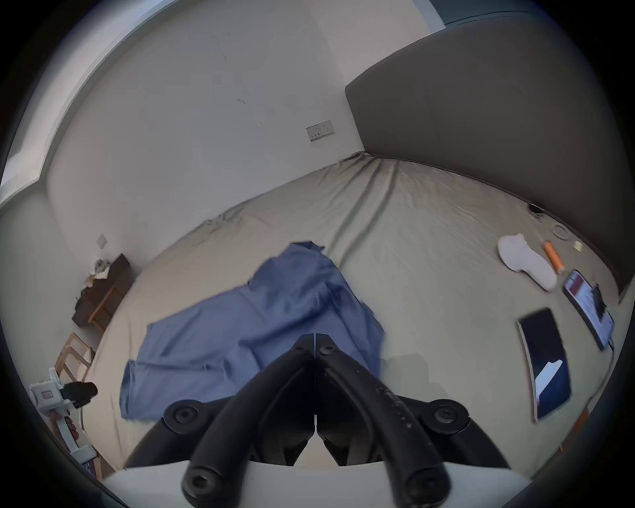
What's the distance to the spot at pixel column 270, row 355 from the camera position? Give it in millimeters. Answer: It's 262 millimeters away.
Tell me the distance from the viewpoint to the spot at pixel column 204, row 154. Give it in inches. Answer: 38.8 inches from the camera.
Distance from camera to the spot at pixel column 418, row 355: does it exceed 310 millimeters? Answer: no
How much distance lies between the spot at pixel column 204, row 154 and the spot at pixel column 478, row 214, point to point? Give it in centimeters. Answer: That's roughly 142.6 centimeters.
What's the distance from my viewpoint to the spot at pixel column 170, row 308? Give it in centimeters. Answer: 48.7 centimeters from the camera.
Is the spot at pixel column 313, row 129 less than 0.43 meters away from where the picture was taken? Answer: no
